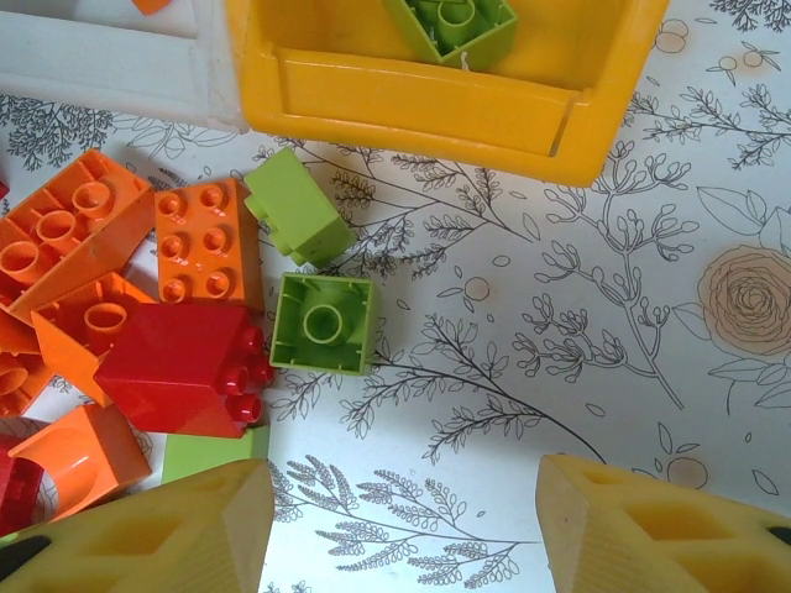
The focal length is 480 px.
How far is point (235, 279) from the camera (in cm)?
16.9
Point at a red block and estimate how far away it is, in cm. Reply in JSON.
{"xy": [187, 368], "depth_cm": 14.3}
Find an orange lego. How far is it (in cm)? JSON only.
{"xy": [208, 241], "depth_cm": 17.1}
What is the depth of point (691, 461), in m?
0.161
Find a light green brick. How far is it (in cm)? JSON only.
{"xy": [451, 25], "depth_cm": 16.9}
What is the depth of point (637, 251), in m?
0.175
